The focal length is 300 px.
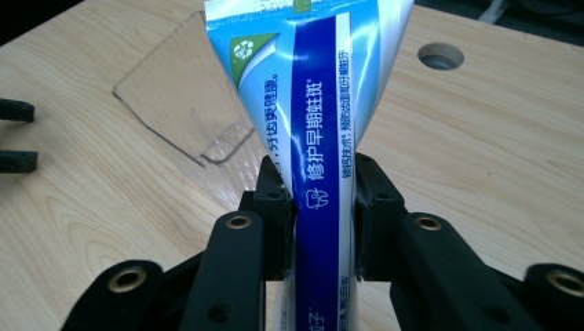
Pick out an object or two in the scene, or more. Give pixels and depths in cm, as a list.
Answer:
- tube (317, 104): 7.8 cm

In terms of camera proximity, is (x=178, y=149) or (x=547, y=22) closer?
(x=178, y=149)

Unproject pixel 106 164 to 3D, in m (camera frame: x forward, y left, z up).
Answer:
(0.301, 0.187, 0.000)

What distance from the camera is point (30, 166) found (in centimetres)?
29.3

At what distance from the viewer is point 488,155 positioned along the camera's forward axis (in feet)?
0.861

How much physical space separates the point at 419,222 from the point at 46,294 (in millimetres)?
291

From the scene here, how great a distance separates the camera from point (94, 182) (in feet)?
0.954

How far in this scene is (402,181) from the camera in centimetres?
25.7

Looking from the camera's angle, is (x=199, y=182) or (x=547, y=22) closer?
(x=199, y=182)

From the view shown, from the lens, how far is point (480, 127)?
0.918 feet

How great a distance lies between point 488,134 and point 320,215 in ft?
0.868

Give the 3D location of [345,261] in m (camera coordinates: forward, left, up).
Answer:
(0.079, -0.014, -0.025)

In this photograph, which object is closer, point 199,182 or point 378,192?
point 378,192

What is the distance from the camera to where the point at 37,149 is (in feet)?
1.060

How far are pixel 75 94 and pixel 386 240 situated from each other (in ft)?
1.392

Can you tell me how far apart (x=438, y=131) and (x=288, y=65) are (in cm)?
24.6

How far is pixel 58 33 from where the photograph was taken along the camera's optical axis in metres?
0.446

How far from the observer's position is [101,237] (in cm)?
25.7
